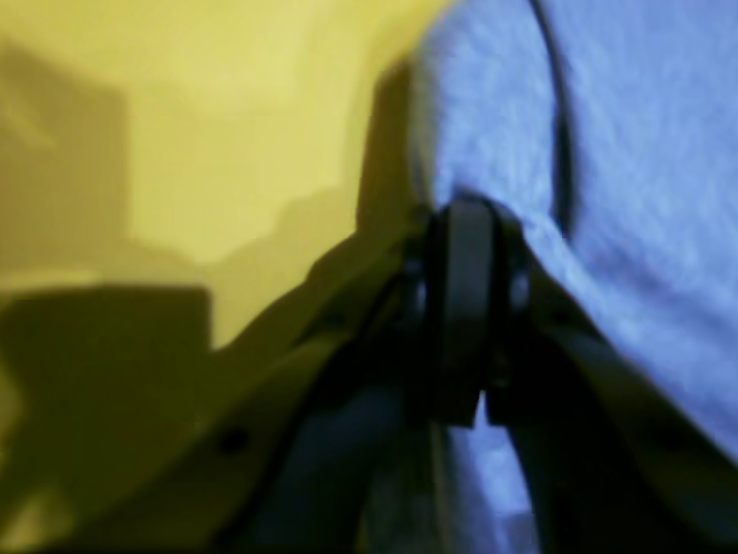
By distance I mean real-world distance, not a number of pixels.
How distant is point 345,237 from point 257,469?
0.073m

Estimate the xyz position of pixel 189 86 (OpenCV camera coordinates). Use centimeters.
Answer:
(-3.7, -4.0, 11.7)

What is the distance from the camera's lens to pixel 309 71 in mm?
124

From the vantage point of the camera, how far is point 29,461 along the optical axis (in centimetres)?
11.2

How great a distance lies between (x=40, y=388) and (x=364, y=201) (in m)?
0.077

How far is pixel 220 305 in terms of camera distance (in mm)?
120

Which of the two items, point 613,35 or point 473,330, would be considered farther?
point 613,35

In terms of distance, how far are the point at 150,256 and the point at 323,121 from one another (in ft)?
0.158

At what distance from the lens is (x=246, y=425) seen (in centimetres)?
7.0

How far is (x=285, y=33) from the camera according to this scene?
122mm

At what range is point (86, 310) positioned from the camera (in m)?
0.114

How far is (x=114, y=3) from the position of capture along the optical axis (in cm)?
11.3

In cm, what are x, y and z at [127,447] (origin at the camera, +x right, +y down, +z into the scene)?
(-4.9, 3.6, 11.7)

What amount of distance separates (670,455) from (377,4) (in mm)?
118

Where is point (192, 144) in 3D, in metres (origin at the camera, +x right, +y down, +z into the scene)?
(-0.037, -0.028, 0.118)

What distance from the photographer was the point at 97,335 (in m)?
0.114

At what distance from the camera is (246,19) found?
120 mm

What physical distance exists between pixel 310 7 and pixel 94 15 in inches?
1.71

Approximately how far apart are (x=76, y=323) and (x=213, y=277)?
0.027 meters
